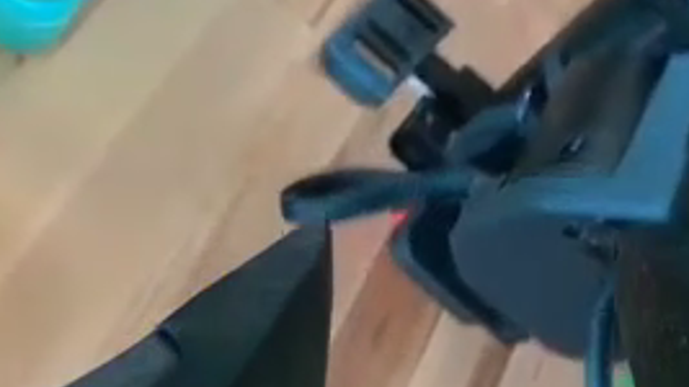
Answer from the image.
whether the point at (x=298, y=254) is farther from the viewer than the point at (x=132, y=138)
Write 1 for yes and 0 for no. 0
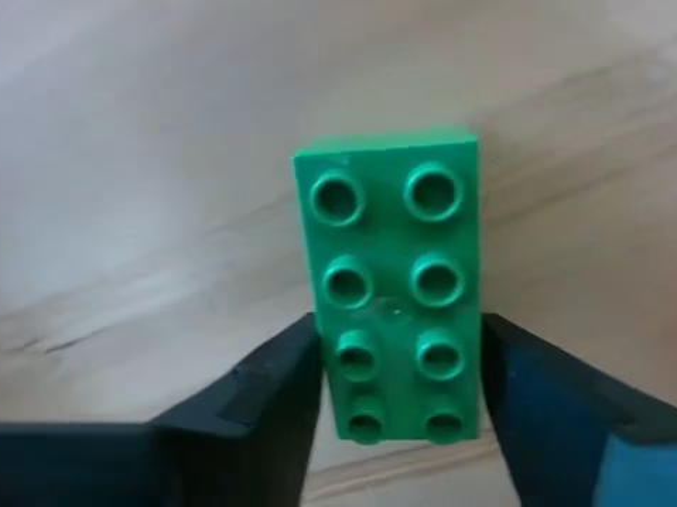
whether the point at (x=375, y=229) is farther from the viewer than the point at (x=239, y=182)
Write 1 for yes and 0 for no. 0
